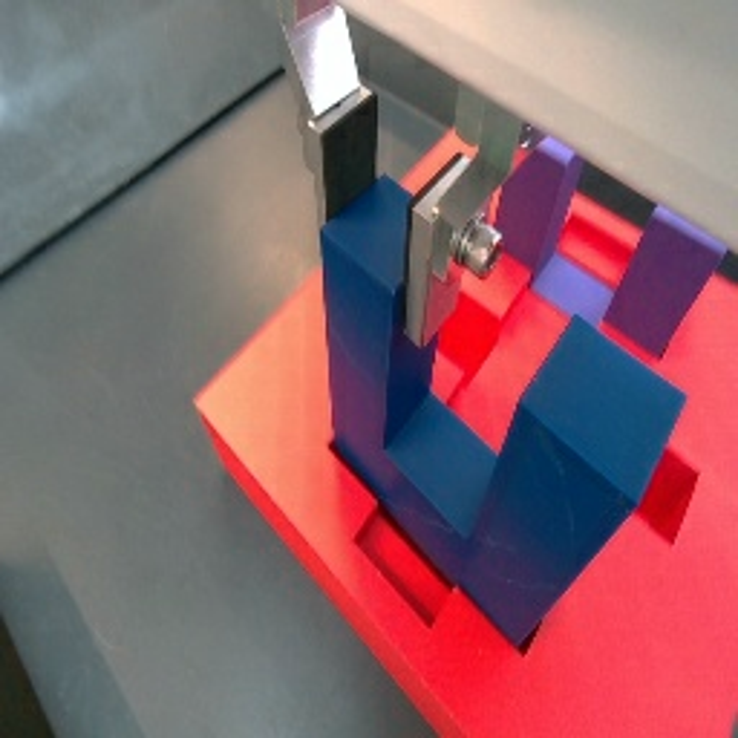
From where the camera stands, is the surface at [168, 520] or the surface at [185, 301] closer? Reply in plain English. That would be the surface at [168, 520].
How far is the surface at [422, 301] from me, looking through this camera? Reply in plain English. 12.7cm.
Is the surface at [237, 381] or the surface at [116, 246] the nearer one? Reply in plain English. The surface at [237, 381], it seems.
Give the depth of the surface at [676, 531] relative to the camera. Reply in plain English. Maybe 19.1cm.
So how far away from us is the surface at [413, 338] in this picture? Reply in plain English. It's roughly 14.1cm from the lens.
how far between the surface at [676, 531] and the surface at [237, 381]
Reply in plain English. That's roughly 20.6cm.
